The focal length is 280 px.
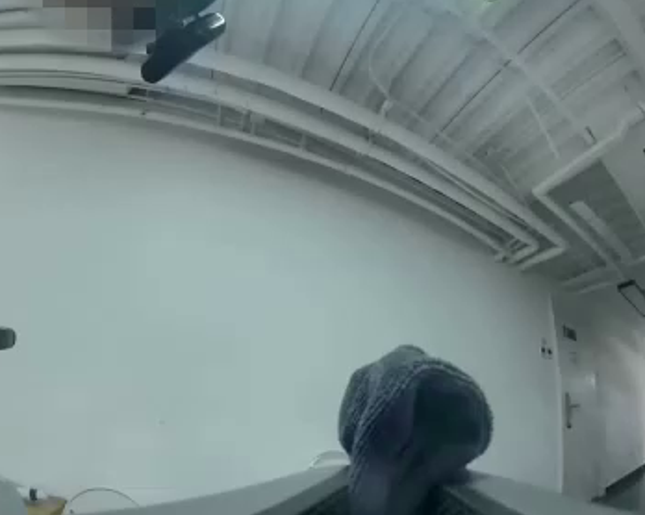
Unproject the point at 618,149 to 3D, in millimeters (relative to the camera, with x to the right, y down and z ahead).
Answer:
(1629, -780, 1093)

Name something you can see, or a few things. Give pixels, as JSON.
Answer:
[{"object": "cloth", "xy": [406, 421]}]

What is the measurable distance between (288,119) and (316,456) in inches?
63.50

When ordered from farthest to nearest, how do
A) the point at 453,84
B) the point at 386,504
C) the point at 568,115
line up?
the point at 453,84 → the point at 568,115 → the point at 386,504

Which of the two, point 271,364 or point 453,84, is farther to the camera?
point 453,84

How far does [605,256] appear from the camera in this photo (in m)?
1.676

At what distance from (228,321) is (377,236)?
974 mm

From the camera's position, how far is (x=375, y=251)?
1.652 m

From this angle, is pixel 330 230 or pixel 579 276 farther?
pixel 579 276

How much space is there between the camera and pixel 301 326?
130.3 cm

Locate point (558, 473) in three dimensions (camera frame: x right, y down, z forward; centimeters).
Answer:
(184.0, 165.6, 126.4)

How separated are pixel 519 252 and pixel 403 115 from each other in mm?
1381

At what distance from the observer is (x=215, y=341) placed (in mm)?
1165

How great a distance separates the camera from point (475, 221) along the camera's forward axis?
1.956 m

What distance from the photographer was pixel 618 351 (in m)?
2.393

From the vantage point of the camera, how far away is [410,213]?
6.253 feet

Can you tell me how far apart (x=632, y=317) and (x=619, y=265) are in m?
2.038

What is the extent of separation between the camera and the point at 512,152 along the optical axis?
1.633 metres
